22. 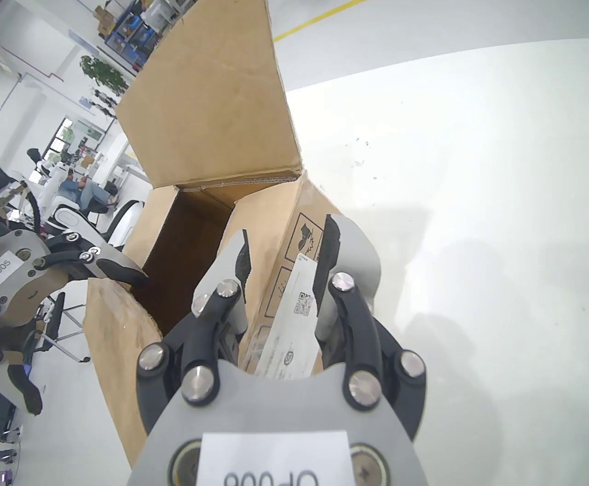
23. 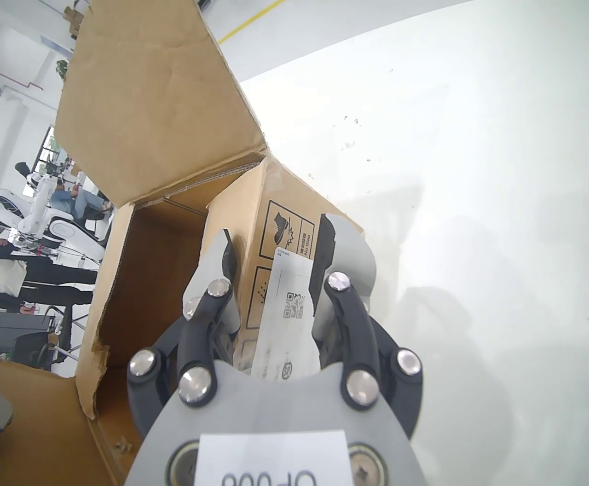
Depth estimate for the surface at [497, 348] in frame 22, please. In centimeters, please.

16.1 cm

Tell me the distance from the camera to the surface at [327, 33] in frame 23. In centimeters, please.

133.2 cm

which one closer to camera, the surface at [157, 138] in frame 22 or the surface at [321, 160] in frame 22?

The surface at [157, 138] in frame 22

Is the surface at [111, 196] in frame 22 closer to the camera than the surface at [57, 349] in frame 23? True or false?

False

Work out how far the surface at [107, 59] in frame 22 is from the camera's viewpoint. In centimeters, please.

423.1 cm

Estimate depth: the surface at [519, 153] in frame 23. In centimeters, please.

16.3 cm

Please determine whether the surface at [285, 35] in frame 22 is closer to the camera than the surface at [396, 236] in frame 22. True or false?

False

